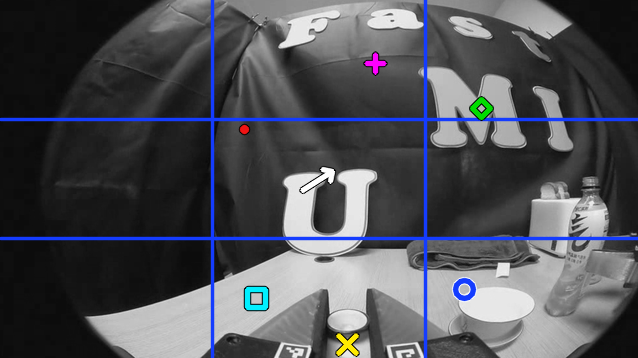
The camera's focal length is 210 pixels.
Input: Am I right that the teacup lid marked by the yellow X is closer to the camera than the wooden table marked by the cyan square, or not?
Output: yes
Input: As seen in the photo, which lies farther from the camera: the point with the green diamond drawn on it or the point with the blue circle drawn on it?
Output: Between the point with the blue circle drawn on it and the point with the green diamond drawn on it, the one that lies farther from the camera is the point with the green diamond drawn on it.
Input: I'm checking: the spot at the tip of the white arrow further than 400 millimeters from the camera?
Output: yes
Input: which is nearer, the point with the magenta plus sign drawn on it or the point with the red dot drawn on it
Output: Of the point with the magenta plus sign drawn on it and the point with the red dot drawn on it, the one in front from the camera's view is the point with the magenta plus sign drawn on it.
